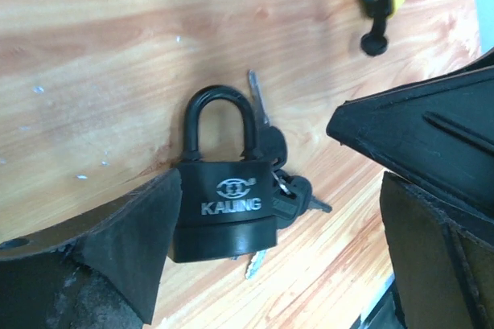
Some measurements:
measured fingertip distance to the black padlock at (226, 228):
0.044 m
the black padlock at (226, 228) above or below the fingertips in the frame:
below
